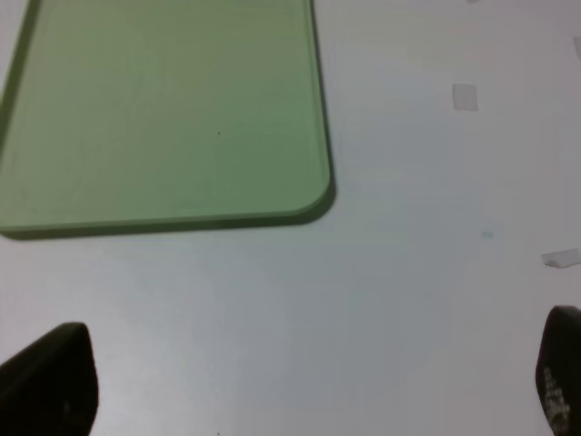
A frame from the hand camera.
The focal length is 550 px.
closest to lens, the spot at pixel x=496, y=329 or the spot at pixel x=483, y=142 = spot at pixel x=496, y=329
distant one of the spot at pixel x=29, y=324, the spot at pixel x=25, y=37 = spot at pixel x=25, y=37
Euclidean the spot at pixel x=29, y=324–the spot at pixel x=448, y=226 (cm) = 30.4
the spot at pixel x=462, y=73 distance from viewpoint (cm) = 49.6
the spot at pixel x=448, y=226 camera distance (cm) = 41.5
